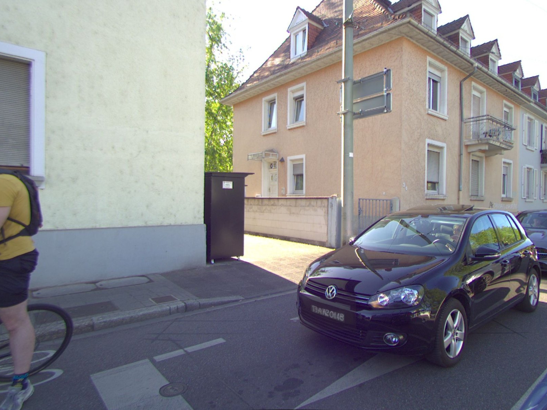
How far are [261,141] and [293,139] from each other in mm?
2786

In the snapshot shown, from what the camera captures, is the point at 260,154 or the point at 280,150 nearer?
the point at 280,150

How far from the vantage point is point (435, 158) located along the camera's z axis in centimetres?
1375

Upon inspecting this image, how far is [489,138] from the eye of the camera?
564 inches

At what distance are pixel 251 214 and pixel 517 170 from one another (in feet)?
53.8

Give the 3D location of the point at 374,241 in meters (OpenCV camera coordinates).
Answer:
(1.40, 0.49, 4.67)

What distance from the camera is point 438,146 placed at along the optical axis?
1379 centimetres

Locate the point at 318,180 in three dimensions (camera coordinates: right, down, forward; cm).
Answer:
(204, -107, 1522)

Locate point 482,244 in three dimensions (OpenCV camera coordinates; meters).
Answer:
(2.70, 0.49, 4.28)

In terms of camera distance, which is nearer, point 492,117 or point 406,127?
point 406,127

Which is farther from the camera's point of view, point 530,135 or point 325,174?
point 530,135

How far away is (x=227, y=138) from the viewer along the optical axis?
30.6m

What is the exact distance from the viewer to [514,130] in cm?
1897

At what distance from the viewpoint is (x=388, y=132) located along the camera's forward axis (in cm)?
1233

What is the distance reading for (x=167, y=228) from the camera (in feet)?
22.2

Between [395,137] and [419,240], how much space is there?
25.5ft

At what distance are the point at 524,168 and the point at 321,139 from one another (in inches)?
559

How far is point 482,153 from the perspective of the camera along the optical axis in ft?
53.7

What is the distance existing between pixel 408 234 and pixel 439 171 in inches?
399

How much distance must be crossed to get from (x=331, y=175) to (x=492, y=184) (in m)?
9.09

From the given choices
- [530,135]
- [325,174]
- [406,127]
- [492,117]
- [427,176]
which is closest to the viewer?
[406,127]

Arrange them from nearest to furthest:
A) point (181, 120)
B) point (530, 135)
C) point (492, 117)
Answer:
point (181, 120) < point (492, 117) < point (530, 135)

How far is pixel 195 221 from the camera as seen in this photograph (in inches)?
283
